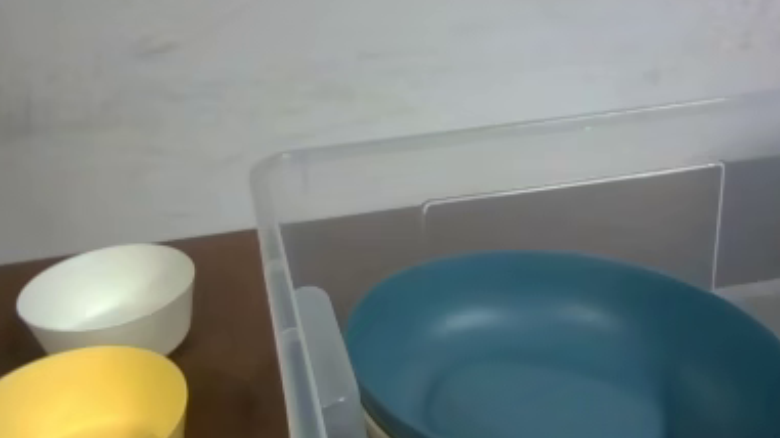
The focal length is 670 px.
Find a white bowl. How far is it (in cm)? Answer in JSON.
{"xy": [107, 297], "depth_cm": 49.9}
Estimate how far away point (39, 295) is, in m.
0.47
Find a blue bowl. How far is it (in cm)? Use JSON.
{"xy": [553, 365], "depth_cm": 36.5}
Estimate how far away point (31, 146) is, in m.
0.58
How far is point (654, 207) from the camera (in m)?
0.41
